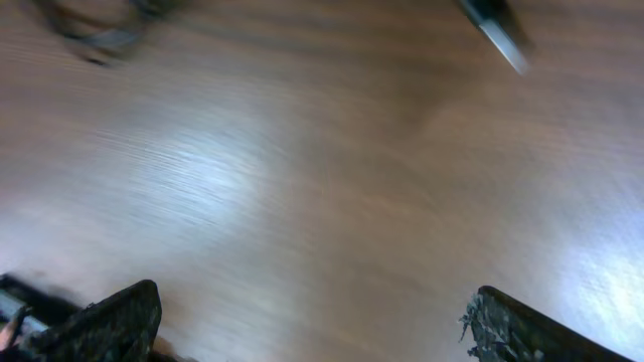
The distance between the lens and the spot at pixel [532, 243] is 5 inches.
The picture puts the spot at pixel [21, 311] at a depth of 16 inches.
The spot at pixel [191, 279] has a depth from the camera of 10 inches.
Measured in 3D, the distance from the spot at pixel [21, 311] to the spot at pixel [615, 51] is 24 inches.
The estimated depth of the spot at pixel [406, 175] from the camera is 6 inches.
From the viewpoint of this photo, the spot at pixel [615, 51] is 4 inches away.
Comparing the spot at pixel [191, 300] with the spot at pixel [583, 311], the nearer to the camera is the spot at pixel [583, 311].
